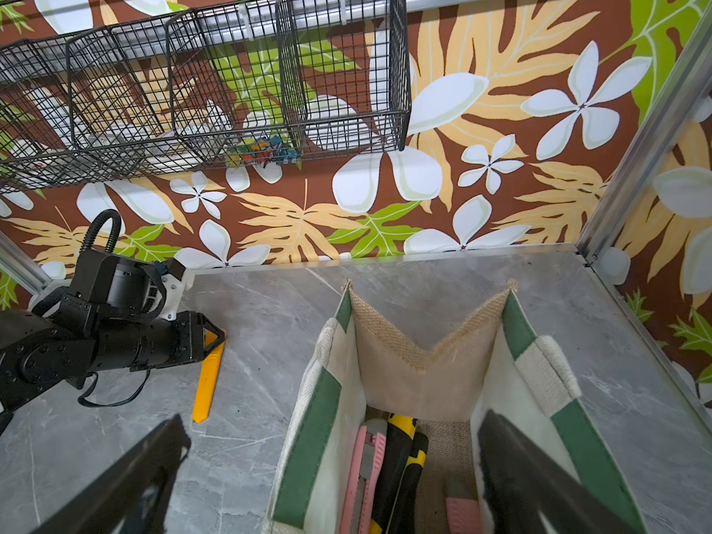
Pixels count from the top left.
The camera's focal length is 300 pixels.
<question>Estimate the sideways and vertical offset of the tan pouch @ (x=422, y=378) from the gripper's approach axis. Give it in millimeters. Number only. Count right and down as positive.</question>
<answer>(78, 97)</answer>
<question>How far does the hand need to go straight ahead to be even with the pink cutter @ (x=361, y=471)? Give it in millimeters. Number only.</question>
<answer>135</answer>
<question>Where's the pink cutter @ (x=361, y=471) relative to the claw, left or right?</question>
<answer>right</answer>
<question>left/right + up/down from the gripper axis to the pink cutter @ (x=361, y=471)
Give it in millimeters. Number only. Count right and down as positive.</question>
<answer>(38, 242)</answer>
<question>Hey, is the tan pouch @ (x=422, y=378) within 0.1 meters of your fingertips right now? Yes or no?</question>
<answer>No</answer>
